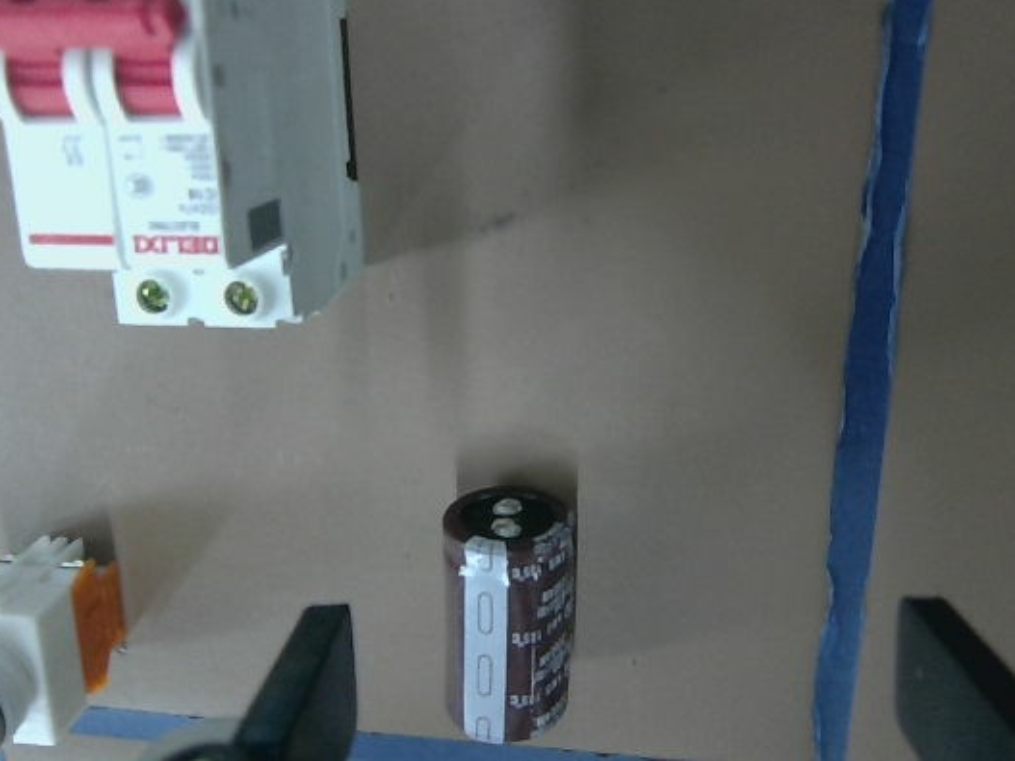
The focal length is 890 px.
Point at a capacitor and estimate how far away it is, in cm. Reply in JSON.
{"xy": [511, 538], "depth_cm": 19.8}
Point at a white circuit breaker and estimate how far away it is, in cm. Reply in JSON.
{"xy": [168, 95], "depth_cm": 13.5}
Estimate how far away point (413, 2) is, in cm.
19.2
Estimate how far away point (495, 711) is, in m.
0.20
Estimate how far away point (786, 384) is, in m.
0.20
